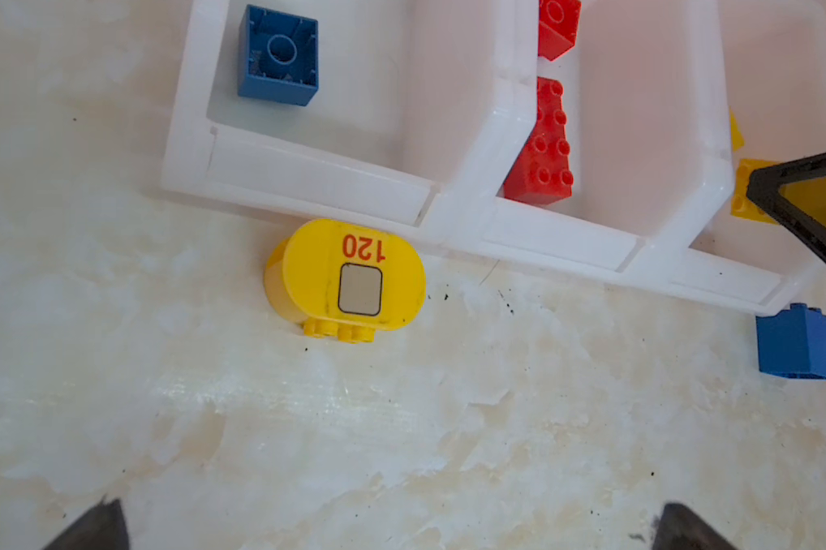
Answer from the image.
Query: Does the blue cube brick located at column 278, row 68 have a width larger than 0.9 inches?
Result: yes
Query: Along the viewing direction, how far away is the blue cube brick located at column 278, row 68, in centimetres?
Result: 23.7 centimetres
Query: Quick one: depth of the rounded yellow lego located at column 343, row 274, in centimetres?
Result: 22.0 centimetres
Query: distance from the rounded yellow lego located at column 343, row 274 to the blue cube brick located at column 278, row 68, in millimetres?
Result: 89 millimetres
